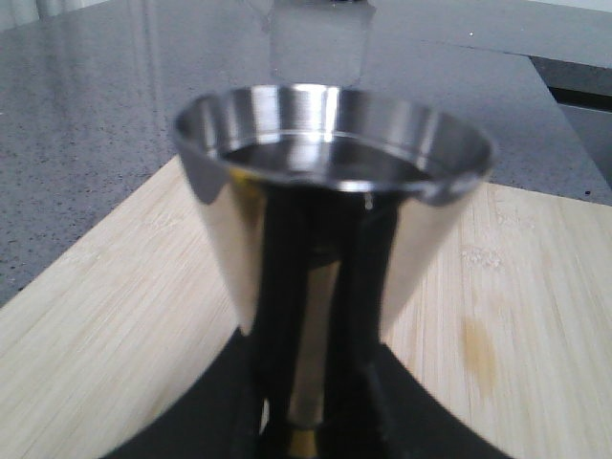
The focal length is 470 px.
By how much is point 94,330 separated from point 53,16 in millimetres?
577

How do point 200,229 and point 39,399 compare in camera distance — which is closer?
point 39,399

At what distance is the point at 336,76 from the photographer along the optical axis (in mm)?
530

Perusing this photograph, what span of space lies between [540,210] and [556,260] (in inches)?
2.05

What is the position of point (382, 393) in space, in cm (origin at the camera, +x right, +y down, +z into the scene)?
(1.1, 2.8, 7.2)

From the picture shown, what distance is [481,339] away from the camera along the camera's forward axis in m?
0.20

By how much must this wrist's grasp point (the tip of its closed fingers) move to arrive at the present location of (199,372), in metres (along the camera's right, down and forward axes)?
(-0.038, 0.025, 0.055)

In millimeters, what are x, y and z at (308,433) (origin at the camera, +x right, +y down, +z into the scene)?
(0, 40, 85)

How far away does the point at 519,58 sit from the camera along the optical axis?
67.7 cm

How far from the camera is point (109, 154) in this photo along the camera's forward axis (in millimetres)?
331

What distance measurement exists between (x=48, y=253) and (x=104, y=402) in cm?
11.2

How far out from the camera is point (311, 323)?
0.07 meters

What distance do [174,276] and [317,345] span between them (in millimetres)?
153

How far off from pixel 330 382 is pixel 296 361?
0.034 ft

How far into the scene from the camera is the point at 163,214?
0.25m

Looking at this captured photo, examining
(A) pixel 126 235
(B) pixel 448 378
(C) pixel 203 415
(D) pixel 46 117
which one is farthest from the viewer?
(D) pixel 46 117

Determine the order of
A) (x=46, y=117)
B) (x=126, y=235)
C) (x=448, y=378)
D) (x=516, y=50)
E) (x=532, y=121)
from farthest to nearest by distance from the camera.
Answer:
1. (x=516, y=50)
2. (x=532, y=121)
3. (x=46, y=117)
4. (x=126, y=235)
5. (x=448, y=378)

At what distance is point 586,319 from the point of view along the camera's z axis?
0.694 ft

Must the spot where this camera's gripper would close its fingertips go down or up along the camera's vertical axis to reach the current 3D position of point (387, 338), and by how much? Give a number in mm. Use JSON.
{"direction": "down", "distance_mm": 19}

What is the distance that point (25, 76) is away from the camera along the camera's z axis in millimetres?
432

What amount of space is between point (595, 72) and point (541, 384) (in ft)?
2.17

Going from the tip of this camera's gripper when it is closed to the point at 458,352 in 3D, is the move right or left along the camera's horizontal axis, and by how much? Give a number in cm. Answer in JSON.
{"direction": "right", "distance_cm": 6.1}

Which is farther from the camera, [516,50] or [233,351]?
[516,50]

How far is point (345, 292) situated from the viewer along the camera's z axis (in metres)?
0.07

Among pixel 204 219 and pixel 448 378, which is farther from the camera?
pixel 448 378

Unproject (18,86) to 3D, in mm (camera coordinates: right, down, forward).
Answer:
(-250, -107, 414)

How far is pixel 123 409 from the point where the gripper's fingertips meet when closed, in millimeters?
78
